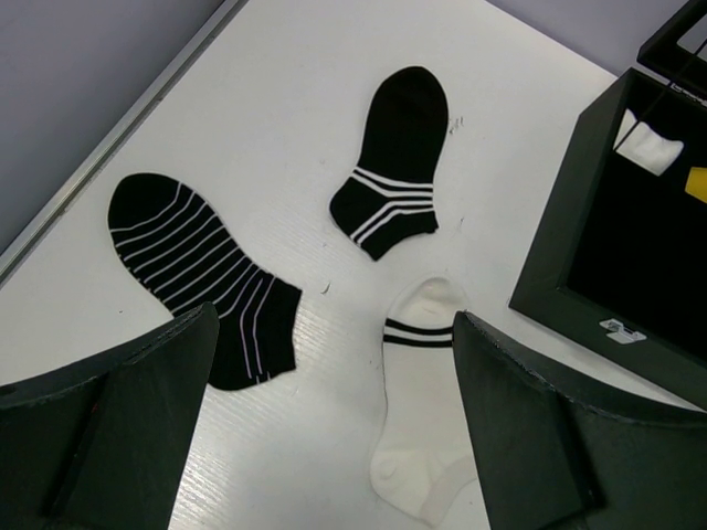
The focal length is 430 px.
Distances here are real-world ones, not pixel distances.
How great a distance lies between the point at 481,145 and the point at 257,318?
27.9cm

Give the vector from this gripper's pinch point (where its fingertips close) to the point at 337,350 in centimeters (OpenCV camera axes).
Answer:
(-0.6, 5.1, 21.2)

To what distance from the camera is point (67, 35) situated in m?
0.331

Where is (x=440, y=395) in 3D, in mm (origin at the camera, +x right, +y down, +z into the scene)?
(74, 107, 361)

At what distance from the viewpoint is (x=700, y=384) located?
35.0 centimetres

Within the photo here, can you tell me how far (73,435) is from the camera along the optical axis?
73mm

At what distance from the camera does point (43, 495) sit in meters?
0.068

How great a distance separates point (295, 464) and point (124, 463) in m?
0.268

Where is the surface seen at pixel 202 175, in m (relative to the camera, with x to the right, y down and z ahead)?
(-0.133, -0.083, 0.385)

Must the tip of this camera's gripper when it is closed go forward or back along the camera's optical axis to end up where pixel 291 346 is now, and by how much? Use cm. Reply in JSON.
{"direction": "forward", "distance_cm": 20.5}

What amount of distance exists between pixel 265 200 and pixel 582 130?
1.067 feet

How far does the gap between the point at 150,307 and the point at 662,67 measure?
49.9 centimetres

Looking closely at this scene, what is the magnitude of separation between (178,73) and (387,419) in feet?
1.228

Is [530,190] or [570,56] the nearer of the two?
[530,190]

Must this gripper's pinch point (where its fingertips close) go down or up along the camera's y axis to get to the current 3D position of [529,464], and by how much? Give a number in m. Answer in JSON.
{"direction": "down", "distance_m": 0.022}

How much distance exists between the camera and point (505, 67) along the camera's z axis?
46.9 cm

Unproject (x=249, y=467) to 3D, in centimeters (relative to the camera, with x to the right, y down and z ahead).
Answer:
(-7.8, 15.2, 32.8)

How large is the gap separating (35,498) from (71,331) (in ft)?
1.039

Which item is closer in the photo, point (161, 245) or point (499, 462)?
point (499, 462)

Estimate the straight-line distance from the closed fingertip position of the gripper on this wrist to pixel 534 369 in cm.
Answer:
7.2

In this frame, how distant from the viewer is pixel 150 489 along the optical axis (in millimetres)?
102

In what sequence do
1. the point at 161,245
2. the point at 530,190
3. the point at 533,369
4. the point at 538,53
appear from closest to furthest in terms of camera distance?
the point at 533,369 < the point at 161,245 < the point at 530,190 < the point at 538,53

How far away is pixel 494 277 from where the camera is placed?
15.77 inches

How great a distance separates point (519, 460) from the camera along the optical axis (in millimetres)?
91

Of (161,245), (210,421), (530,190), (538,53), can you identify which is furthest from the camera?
(538,53)

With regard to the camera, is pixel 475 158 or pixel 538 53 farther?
pixel 538 53

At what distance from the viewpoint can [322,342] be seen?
36.1 cm
